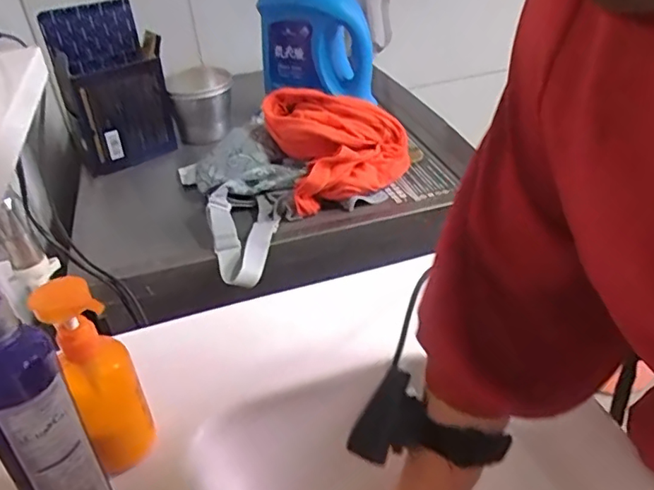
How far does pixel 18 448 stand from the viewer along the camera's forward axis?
32.5cm

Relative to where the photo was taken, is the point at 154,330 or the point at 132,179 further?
the point at 132,179

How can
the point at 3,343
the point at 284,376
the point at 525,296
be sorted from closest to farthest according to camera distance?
the point at 3,343 < the point at 525,296 < the point at 284,376

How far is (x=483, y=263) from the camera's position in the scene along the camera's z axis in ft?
1.12

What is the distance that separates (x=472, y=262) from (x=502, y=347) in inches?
2.19

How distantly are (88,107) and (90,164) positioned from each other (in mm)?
77

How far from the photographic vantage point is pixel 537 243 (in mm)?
337

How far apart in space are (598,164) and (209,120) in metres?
0.67

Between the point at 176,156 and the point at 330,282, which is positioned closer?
the point at 330,282

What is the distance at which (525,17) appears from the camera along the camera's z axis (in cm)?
30.2

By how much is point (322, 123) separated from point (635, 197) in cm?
45.8

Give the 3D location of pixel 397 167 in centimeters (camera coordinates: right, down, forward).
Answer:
(8.5, -9.3, 67.1)

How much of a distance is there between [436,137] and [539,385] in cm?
92.3

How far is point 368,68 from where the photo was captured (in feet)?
2.58

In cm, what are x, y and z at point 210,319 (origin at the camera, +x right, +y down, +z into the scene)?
(-11.7, 7.5, 56.0)

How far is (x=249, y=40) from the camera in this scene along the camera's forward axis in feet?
3.85

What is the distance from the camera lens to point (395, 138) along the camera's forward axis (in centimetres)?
66.8

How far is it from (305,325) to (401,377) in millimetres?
184

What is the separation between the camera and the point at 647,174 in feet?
0.67

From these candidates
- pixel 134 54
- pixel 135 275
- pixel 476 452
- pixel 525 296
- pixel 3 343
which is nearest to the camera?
pixel 3 343

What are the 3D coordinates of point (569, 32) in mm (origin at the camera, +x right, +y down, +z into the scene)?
(105, -92, 242)

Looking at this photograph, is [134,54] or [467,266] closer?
[467,266]

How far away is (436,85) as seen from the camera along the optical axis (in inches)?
45.51
